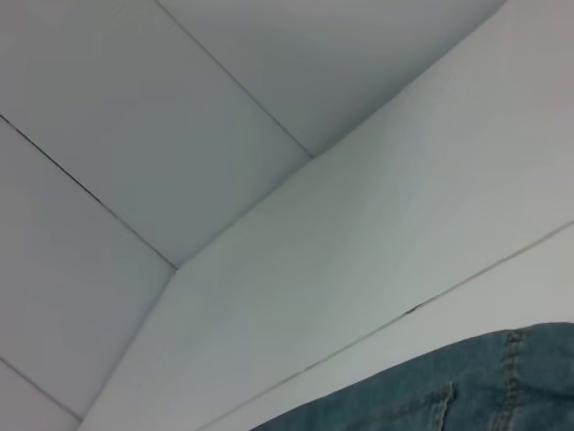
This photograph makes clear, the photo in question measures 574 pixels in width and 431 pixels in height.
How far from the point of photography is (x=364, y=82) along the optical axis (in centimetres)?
106.8

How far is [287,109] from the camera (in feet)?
3.724

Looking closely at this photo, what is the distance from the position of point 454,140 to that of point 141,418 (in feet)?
1.660

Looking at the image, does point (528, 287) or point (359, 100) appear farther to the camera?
point (359, 100)

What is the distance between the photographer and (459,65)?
3.025ft

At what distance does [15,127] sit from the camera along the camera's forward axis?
1257 millimetres

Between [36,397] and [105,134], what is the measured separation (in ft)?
1.493

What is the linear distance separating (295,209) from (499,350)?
0.662m

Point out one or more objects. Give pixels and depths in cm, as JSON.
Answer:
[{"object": "wall", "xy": [54, 192], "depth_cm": 126.0}]

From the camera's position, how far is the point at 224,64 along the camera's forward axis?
112.1 centimetres

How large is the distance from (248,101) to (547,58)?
53.5cm

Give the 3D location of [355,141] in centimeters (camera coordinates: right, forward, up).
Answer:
(10.1, 106.4, 11.0)

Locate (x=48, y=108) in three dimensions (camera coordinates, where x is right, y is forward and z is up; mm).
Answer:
(-410, 1222, 184)

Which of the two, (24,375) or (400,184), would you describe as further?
(24,375)

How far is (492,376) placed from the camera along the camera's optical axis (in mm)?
386

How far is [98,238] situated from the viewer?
50.47 inches

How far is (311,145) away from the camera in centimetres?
116.2
